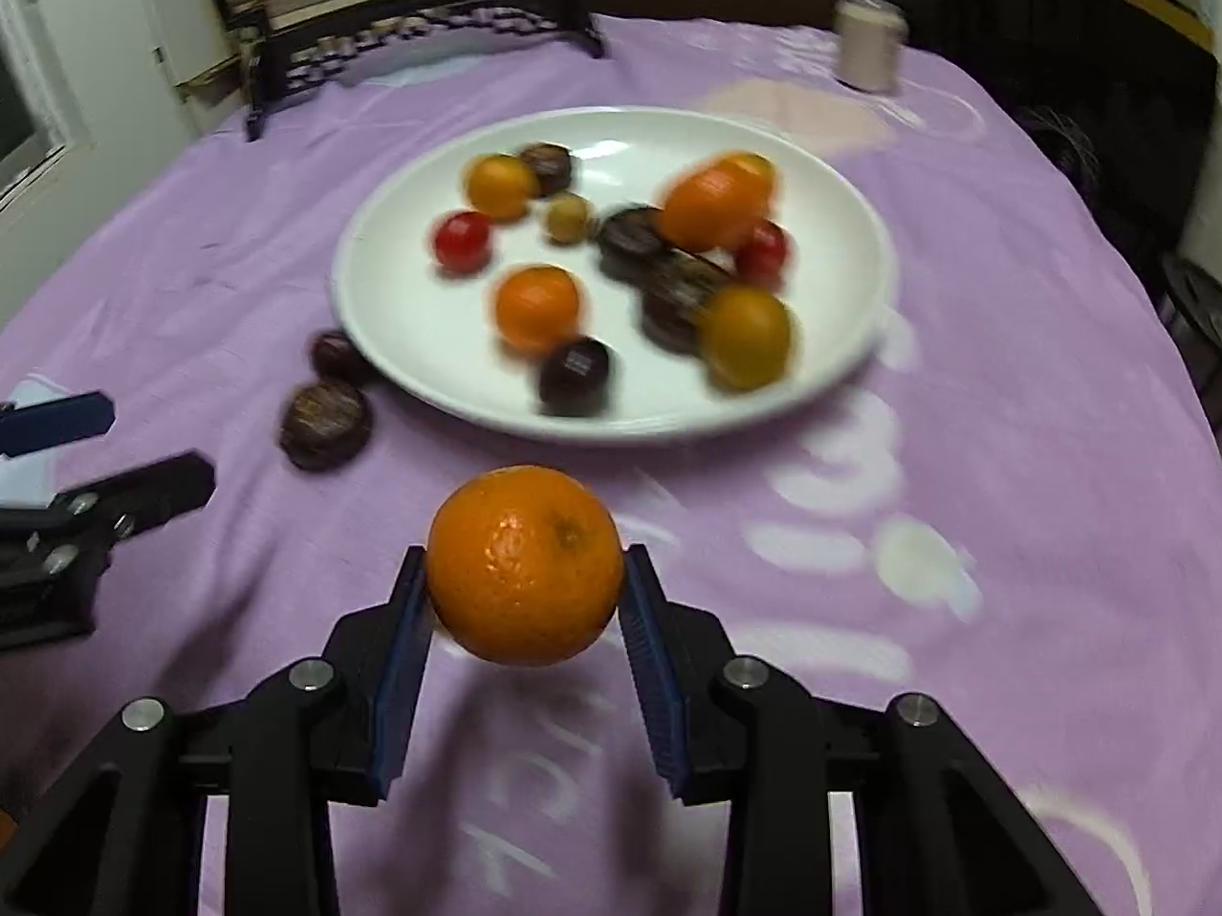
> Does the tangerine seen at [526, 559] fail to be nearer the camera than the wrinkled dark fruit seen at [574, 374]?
no
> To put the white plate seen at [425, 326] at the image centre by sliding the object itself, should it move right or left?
right
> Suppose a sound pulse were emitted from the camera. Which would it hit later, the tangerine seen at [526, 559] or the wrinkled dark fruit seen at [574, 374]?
the wrinkled dark fruit
